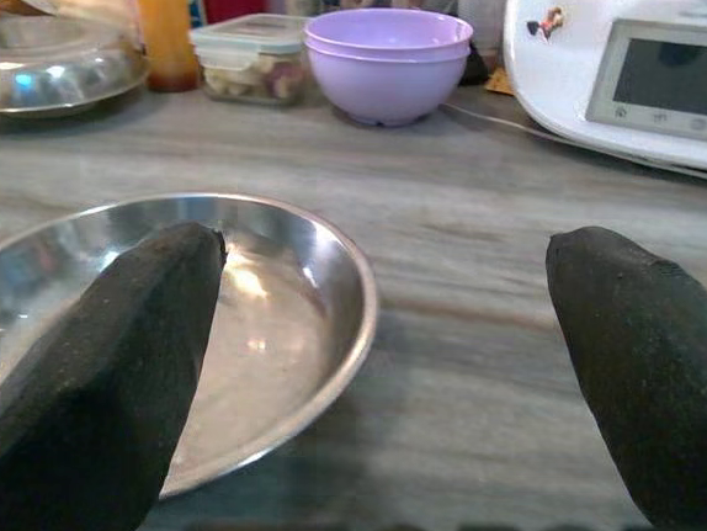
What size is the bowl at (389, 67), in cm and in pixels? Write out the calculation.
True size: about 12.7 cm
Endpoints: (311, 67), (464, 67)
Apparent size = 464 - 311 = 153 px
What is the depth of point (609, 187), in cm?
34.2
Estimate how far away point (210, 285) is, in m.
0.093
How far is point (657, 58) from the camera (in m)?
0.351
